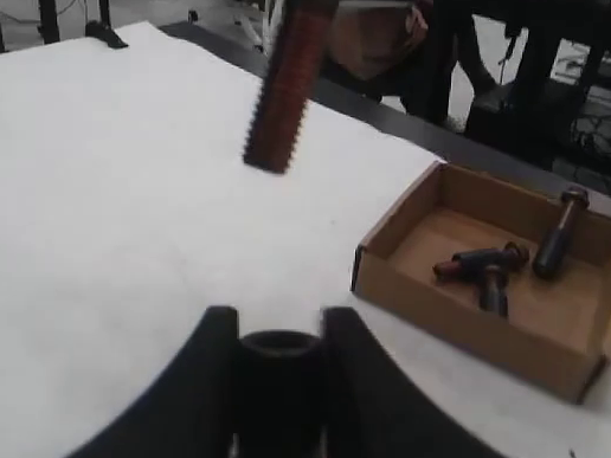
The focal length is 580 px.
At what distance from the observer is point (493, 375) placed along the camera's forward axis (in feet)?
1.21

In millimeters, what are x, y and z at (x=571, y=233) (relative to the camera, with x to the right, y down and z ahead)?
(200, 3, 452)

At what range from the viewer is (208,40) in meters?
0.82

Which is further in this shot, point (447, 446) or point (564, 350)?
point (564, 350)

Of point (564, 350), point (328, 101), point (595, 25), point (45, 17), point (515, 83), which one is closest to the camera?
point (564, 350)

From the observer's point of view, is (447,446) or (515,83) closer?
(447,446)

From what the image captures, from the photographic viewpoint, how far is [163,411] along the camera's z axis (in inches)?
3.12

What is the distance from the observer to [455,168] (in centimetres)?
49.9

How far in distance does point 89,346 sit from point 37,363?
0.03 m

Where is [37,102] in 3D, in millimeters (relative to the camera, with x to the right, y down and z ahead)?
(-283, -133, 598)

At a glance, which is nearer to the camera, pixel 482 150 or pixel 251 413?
pixel 251 413

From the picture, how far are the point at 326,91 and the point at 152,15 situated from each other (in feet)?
9.27

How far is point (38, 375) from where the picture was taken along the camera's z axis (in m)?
0.33

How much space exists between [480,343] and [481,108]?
1.45m

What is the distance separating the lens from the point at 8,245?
412 mm

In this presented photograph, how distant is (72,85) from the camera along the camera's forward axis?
64.0cm

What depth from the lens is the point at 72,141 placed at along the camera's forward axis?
1.772ft

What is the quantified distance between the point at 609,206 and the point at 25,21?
9.492ft

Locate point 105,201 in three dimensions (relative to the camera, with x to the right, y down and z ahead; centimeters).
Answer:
(-16.3, -2.2, 46.8)

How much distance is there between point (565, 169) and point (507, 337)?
2046 mm

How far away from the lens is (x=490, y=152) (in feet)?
2.04

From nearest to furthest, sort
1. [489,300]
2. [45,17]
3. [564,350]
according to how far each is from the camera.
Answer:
[564,350], [489,300], [45,17]

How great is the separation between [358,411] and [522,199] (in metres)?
0.43
